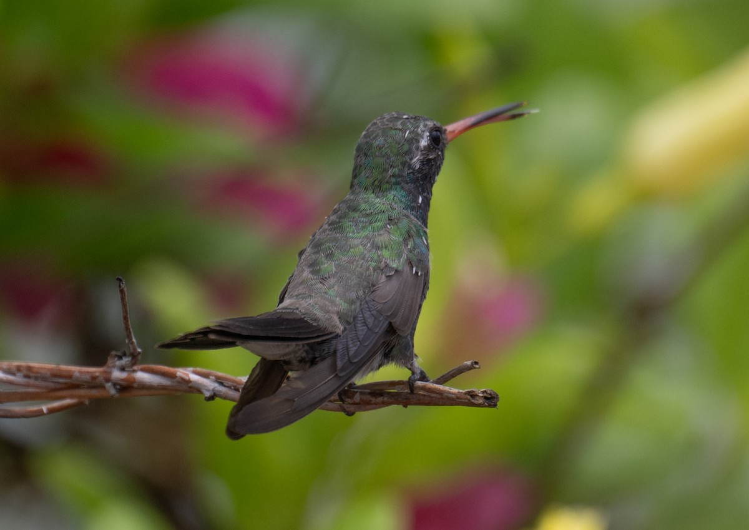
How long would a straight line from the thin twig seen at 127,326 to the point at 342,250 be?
0.075m
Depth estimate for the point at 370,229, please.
0.374m
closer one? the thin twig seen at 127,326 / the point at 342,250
the thin twig seen at 127,326
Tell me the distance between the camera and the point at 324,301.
0.353m
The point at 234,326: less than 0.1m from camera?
no
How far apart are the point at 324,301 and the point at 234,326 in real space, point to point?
0.052m
